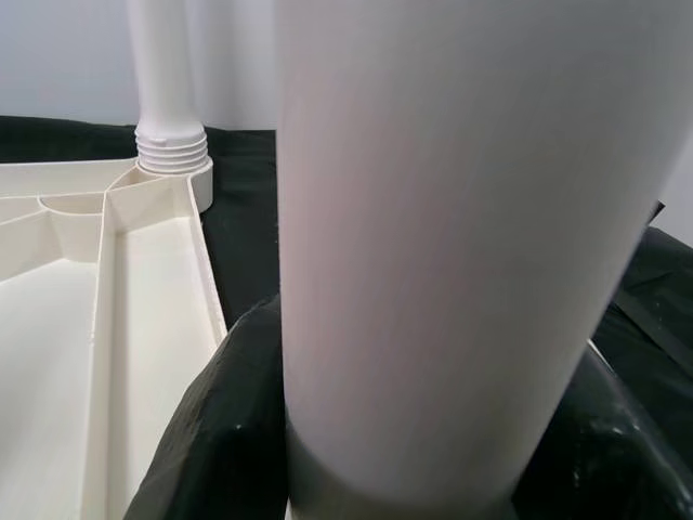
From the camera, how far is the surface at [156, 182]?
37 cm
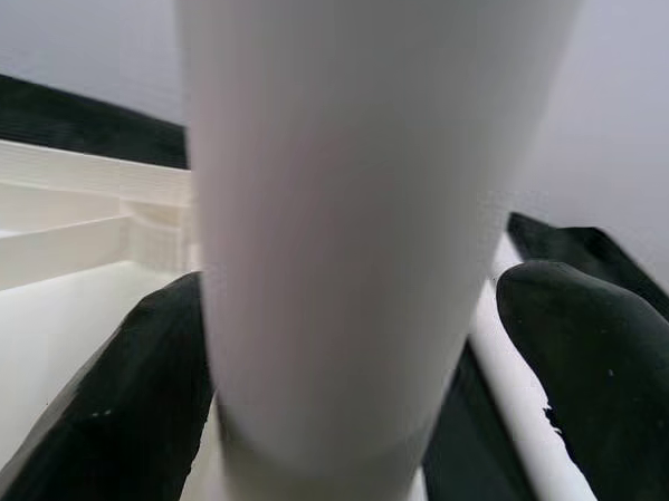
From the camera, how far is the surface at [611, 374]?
7 cm
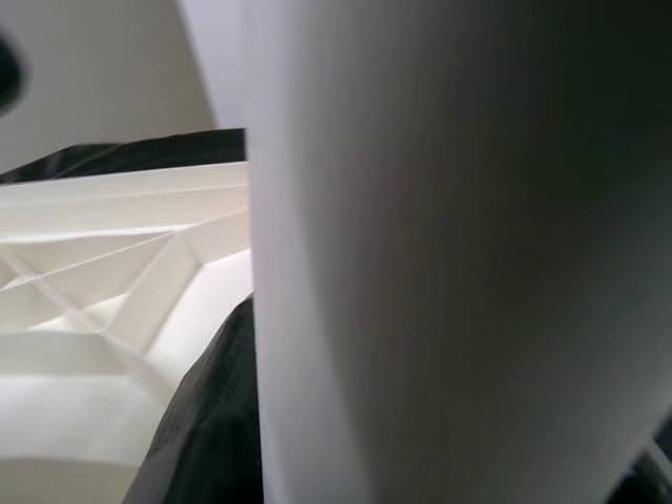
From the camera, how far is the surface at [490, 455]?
6 cm
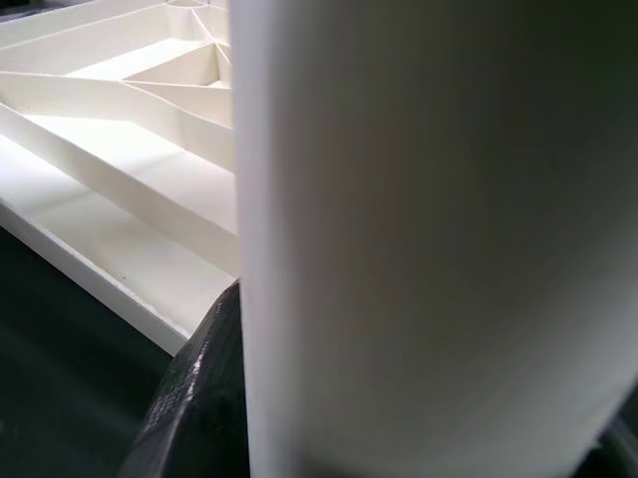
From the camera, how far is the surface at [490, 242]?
5 cm
